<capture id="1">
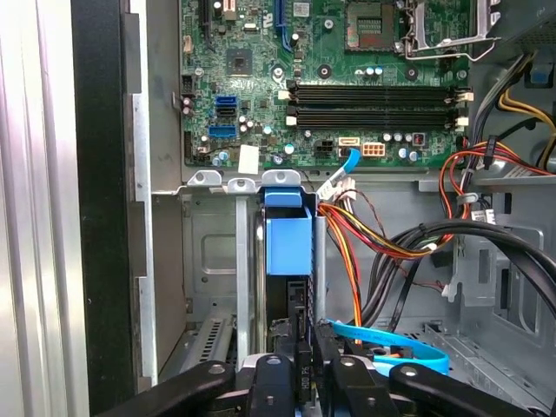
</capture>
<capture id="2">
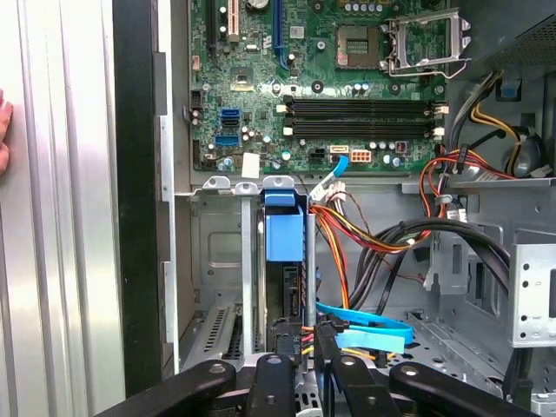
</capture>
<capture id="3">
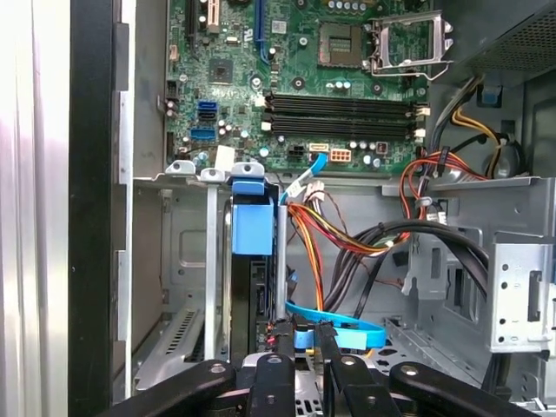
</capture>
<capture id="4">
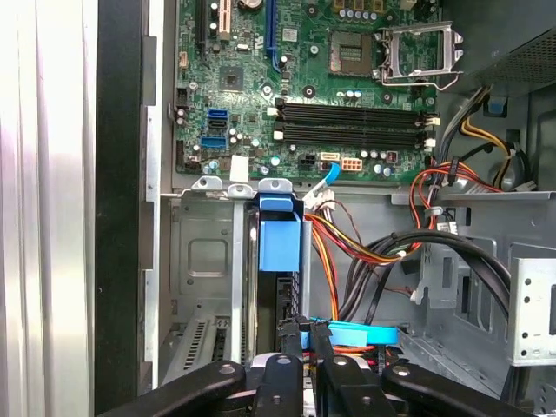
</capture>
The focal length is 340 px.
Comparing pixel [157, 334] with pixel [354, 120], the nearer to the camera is pixel [157, 334].
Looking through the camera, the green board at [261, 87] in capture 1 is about 28.9 centimeters away.
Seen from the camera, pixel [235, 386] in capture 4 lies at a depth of 10.0 centimeters.
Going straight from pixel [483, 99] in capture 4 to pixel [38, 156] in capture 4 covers 41.7 centimeters.
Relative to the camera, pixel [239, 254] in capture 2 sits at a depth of 34.9 centimeters.
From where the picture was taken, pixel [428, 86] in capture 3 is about 33.8 centimeters away.
